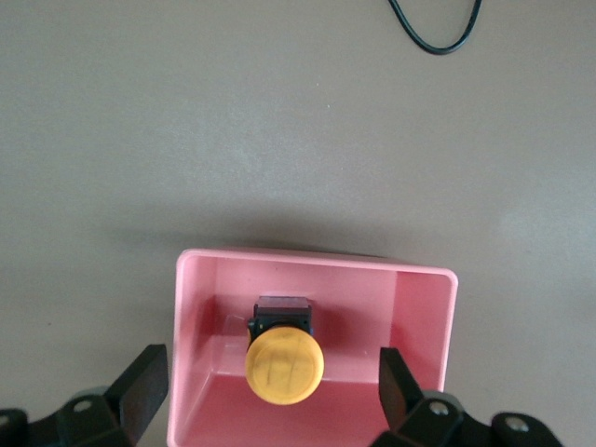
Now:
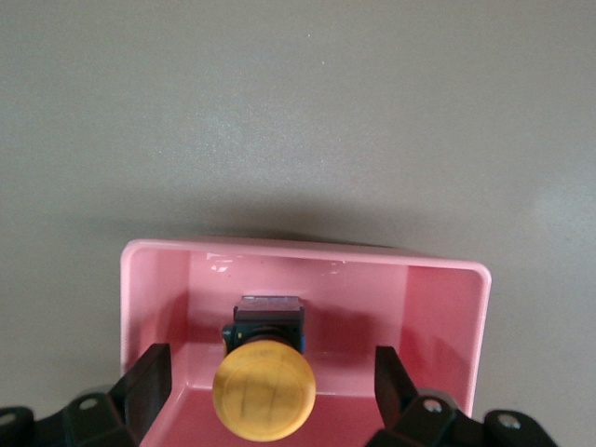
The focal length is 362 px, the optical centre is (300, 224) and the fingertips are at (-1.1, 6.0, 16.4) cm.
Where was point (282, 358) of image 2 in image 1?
[299, 340]
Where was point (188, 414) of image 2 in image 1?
[214, 394]
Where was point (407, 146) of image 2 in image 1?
[396, 174]
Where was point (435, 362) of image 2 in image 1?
[417, 350]
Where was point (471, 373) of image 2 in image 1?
[443, 357]
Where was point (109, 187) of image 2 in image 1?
[151, 205]
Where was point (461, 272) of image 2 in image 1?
[437, 277]
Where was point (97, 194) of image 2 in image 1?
[141, 210]
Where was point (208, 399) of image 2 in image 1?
[228, 382]
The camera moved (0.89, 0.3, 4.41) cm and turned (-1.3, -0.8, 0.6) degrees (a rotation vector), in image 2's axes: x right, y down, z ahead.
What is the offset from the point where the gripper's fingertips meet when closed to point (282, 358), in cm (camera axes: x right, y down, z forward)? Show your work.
In image 1: (299, 340)
Lens distortion: small
Corrected for the turn = (299, 340) rotated by (1.3, 0.8, -0.6) degrees = (305, 331)
Disparity in y = 331 − 358 = -27 px
Pixels from centre = 331 − 224 = 107 px
Depth = (focal length × move down − pixels from centre × move ahead) ÷ disparity = (362 × 0.3 − 107 × 4.41) ÷ (-27) = (108.6 − 471.87) ÷ (-27) = -363.27 ÷ (-27) = 13.5 cm
Right of the camera = (x − centre x) × depth ÷ focal length = (282 − 300) × 13.5 ÷ 362 = -0.7 cm
Down from the camera = (y − centre y) × depth ÷ focal length = (358 − 224) × 13.5 ÷ 362 = 5.0 cm
From the fingertips = (right, down, depth) − fingertips = (-0.7, 5.0, 13.5) − (-1.1, 6.0, 16.4) = (0.4, -1.0, -2.9) cm
Would closing now pinch that exact spot? maybe
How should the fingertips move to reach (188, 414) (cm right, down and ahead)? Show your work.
In image 1: (214, 394)
Lens distortion: small
Corrected for the turn = (214, 394) rotated by (1.3, 0.8, -0.6) degrees = (222, 384)
Disparity in x = 222 − 188 = 34 px
Pixels from centre = 222 − 300 = -78 px
Depth = (focal length × move right − pixels from centre × move ahead) ÷ disparity = (362 × 0.89 − (-78) × 4.41) ÷ 34 = (322.18 − (-343.98)) ÷ 34 = 666.16 ÷ 34 = 19.6 cm
Right of the camera = (x − centre x) × depth ÷ focal length = (188 − 300) × 19.6 ÷ 362 = -6.1 cm
Down from the camera = (y − centre y) × depth ÷ focal length = (414 − 224) × 19.6 ÷ 362 = 10.3 cm
From the fingertips = (right, down, depth) − fingertips = (-6.1, 10.3, 19.6) − (-1.1, 6.0, 16.4) = (-5.0, 4.3, 3.2) cm
Would closing now pinch that exact spot? no
